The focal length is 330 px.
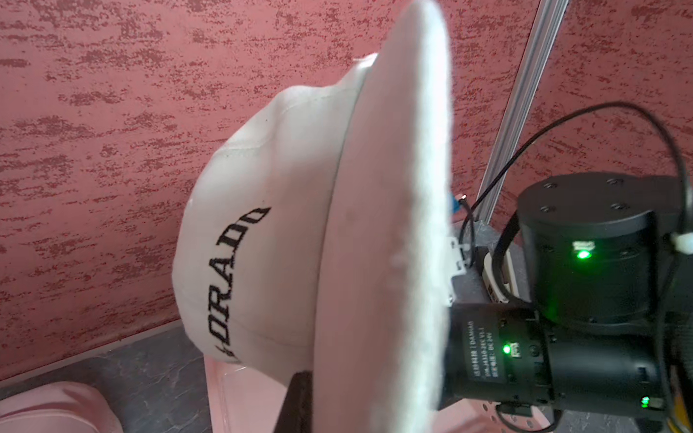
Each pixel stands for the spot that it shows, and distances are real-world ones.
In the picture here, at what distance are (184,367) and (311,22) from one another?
19.12 inches

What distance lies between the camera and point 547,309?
19.5cm

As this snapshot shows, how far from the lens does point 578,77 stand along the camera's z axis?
65.3 cm

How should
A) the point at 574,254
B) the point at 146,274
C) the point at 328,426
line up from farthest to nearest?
the point at 146,274
the point at 574,254
the point at 328,426

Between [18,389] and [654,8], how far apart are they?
1.069 m

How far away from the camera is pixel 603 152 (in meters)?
0.652

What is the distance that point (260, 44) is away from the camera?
40.2cm

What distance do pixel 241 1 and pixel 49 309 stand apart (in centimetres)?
46.3

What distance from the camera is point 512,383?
0.206 metres

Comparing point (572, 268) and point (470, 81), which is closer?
point (572, 268)

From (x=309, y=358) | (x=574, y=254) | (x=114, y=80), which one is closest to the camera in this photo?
(x=309, y=358)

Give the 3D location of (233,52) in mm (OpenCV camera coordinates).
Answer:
(-141, -191, 389)

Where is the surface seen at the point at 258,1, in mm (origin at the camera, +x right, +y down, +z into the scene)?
(-107, -242, 375)

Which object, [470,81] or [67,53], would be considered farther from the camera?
[470,81]

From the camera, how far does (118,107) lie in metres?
0.353

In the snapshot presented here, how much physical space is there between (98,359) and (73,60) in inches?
15.20

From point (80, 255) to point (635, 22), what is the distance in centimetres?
91.1

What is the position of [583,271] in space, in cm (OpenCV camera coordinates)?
(11.3, 2.4, 17.2)

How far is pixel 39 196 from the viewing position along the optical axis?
355 millimetres

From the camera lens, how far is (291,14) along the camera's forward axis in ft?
1.326

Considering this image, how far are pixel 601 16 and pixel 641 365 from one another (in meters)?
0.652

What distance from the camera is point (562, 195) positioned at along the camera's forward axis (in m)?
0.187

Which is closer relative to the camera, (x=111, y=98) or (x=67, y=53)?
(x=67, y=53)
